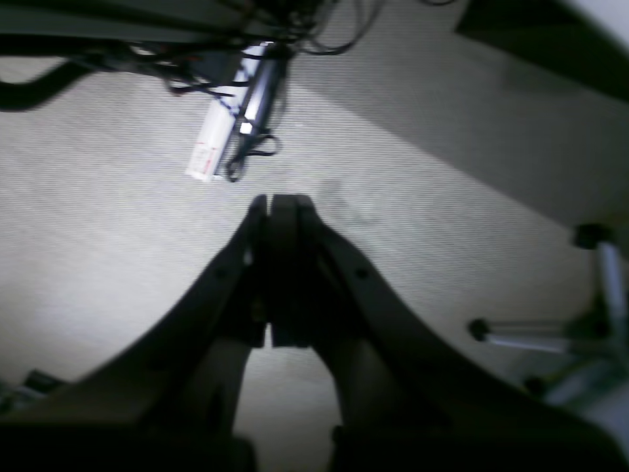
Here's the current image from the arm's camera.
I need to know which of the spot at (129, 393) and the spot at (563, 109) is farther from the camera. the spot at (563, 109)
I need to know which of the spot at (621, 132) and the spot at (426, 291) is farther from the camera. the spot at (426, 291)
The spot at (582, 113) — depth? Measure in centimeters. 84.7 cm
Find the distance between the spot at (43, 129) and the camera. Measure in centimeters. 85.2 cm
Judging from the image, how far is the spot at (43, 129) from the spot at (563, 109)? Measure in centimeters. 123.8 cm
Calculate the distance from the spot at (426, 291) to the spot at (129, 393). Measure in centimeters. 109.9 cm
Compute the depth of the spot at (370, 118) in camera coordinates. Measure in centimeters. 84.6 cm
